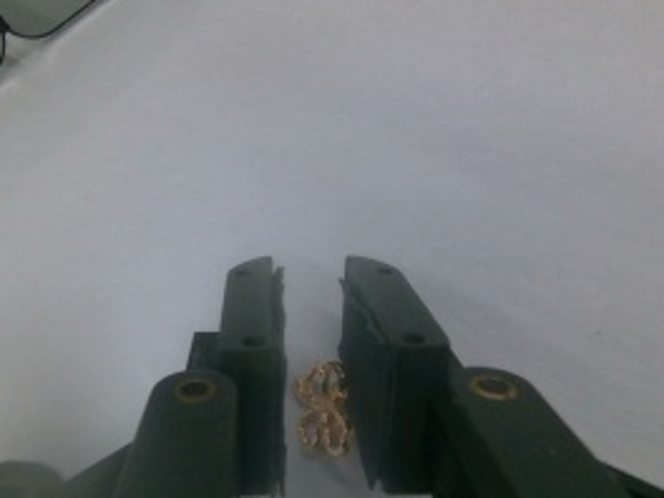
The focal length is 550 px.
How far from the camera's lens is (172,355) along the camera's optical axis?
11.7 cm

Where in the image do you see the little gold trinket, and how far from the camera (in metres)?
(325, 408), 0.102 metres

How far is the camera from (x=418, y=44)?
0.544ft

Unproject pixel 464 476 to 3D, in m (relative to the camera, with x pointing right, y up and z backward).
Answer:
(0.015, -0.026, -0.065)

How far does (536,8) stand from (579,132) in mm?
47

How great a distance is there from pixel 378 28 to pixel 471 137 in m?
0.05

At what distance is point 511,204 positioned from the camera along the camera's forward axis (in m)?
0.14

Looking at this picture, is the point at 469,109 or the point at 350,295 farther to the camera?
the point at 469,109

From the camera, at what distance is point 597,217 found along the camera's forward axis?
136 millimetres

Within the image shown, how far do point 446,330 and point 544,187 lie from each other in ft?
0.15

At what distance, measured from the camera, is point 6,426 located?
10.9 cm

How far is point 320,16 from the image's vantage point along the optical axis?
173 mm

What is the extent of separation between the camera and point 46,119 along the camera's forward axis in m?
0.15

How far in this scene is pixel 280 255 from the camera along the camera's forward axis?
130 mm

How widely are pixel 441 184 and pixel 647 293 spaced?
50mm

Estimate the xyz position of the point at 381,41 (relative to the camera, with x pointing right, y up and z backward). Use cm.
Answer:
(1.4, 6.1, -16.6)

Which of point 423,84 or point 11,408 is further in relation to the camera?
point 423,84

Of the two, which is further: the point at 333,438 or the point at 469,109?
the point at 469,109
